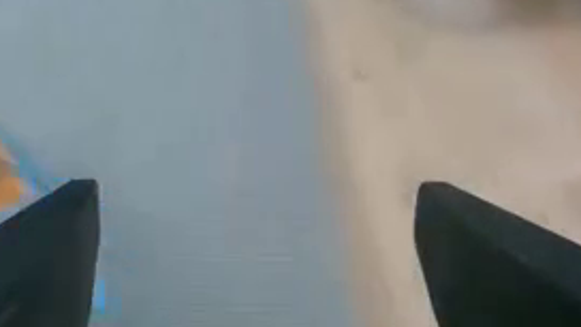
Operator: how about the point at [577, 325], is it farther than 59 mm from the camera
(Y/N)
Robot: Y
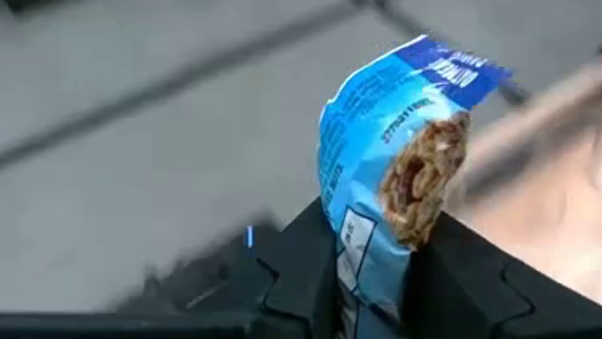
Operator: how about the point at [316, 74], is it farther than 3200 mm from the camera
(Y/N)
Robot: N
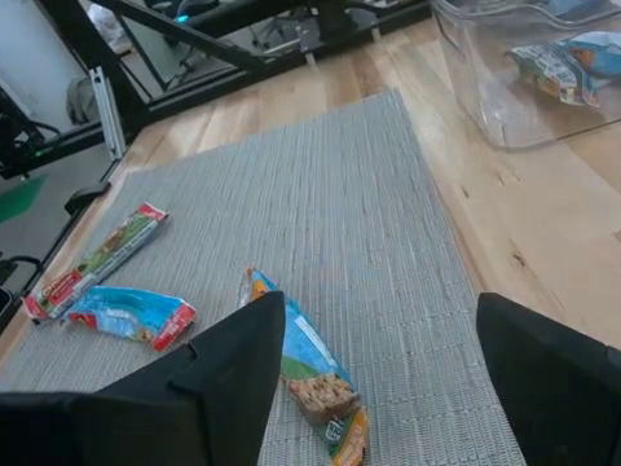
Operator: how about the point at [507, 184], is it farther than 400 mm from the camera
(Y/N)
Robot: N
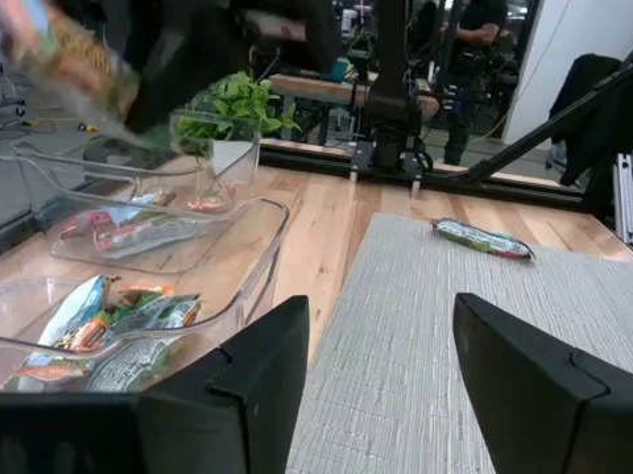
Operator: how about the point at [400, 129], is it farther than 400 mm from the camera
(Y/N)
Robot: Y
